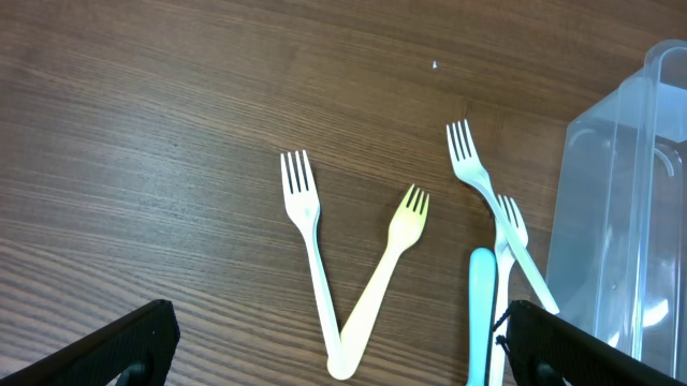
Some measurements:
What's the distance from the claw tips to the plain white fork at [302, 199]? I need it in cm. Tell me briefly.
The plain white fork at [302, 199] lies roughly 18.5 cm from the fingertips.

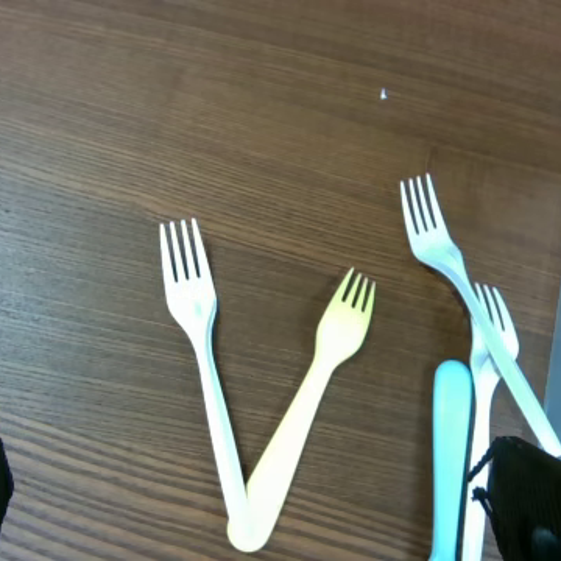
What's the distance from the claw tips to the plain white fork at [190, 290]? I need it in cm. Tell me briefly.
The plain white fork at [190, 290] lies roughly 18.5 cm from the fingertips.

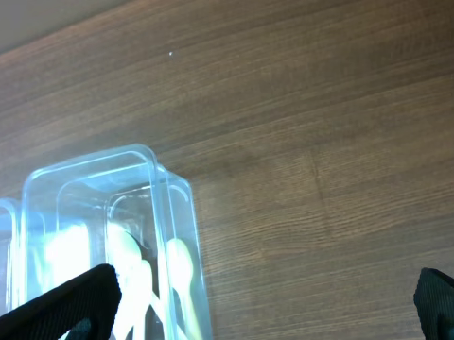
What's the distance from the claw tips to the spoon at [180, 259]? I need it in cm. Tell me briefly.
The spoon at [180, 259] lies roughly 26.4 cm from the fingertips.

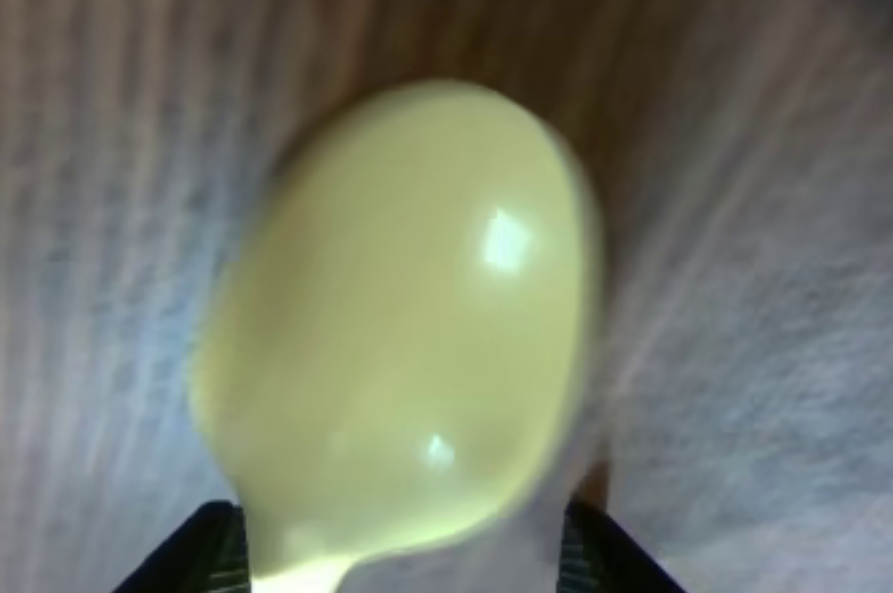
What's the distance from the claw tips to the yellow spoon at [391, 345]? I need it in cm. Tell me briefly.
The yellow spoon at [391, 345] lies roughly 2.9 cm from the fingertips.

